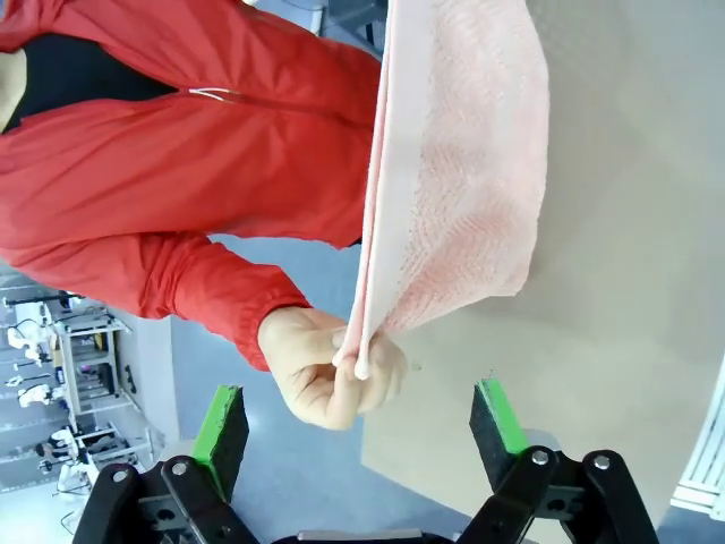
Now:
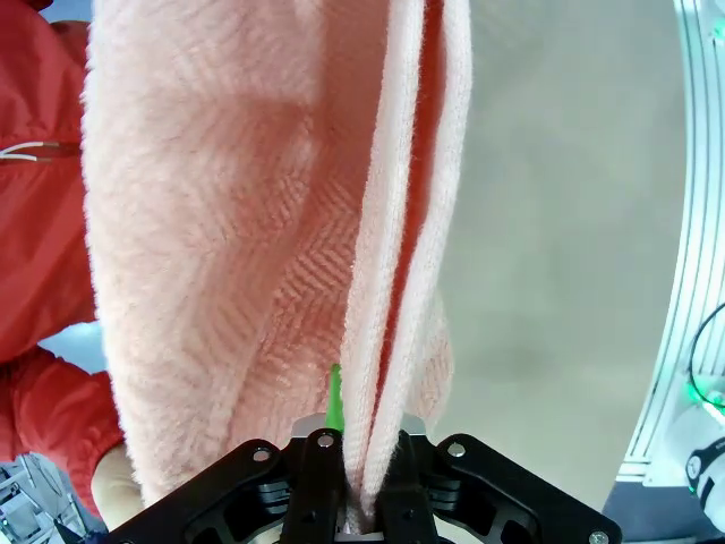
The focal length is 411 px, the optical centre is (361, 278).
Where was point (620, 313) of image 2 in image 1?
[687, 322]
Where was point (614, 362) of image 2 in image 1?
[680, 369]
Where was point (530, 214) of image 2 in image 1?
[610, 228]
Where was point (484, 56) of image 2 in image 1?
[574, 93]
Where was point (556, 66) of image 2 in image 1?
[633, 99]
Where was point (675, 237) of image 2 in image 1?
out of view
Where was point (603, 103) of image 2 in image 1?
[673, 130]
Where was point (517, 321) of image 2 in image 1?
[596, 321]
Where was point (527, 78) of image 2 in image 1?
[609, 111]
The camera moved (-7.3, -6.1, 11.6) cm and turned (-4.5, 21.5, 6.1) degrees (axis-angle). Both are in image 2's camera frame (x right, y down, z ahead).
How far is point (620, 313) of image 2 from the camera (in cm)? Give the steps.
Match in image 1: (687, 322)
Lens distortion: too large to triangulate
Depth ≈ 44.9 cm
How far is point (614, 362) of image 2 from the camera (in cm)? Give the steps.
Match in image 1: (680, 369)
Lens distortion: too large to triangulate
Depth ≈ 46.1 cm
